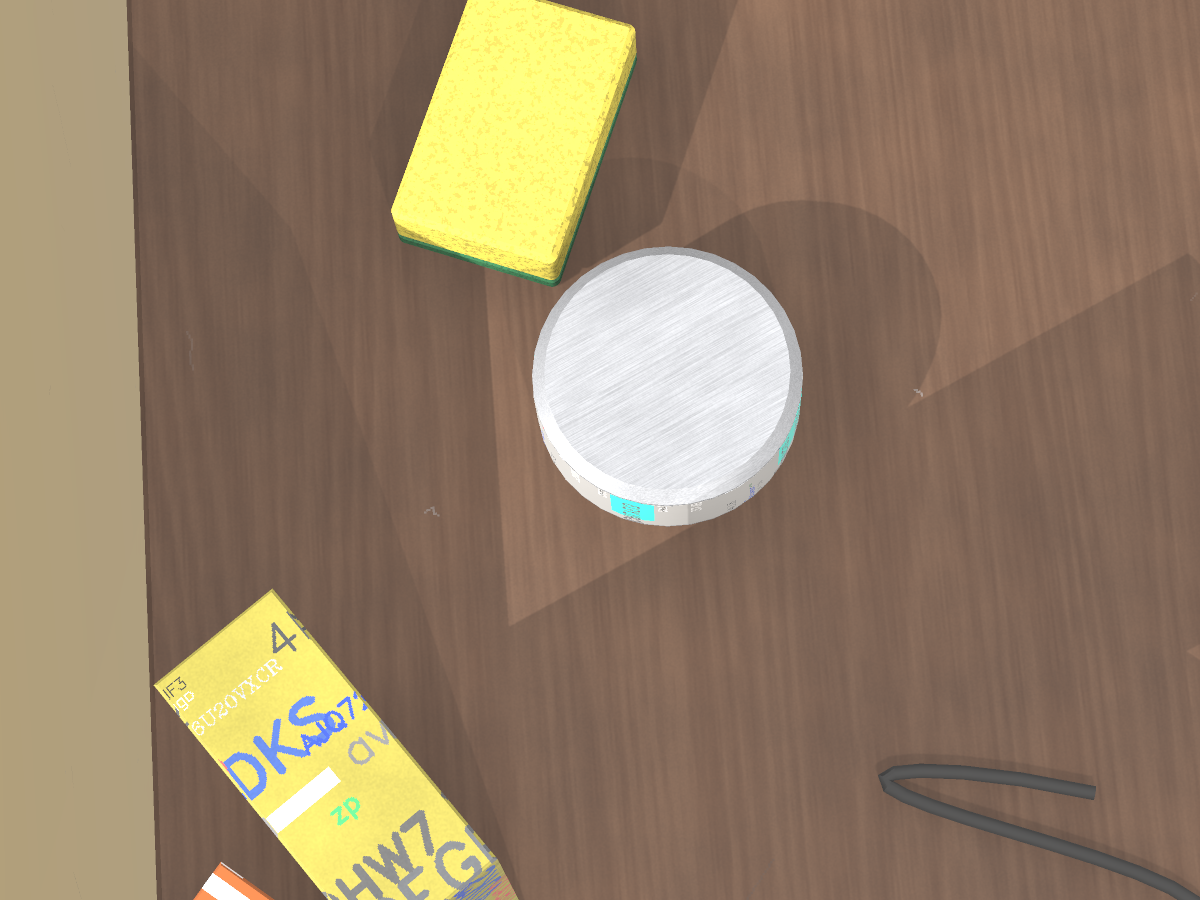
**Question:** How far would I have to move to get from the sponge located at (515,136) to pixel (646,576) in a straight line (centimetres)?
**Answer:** 14.9 cm

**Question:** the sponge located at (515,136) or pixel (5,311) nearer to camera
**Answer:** the sponge located at (515,136)

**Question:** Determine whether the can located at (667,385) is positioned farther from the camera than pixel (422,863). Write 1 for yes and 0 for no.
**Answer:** 1

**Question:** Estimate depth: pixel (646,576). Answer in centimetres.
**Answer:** 93.0 cm

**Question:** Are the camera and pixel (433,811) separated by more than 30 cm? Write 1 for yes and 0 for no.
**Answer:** 1

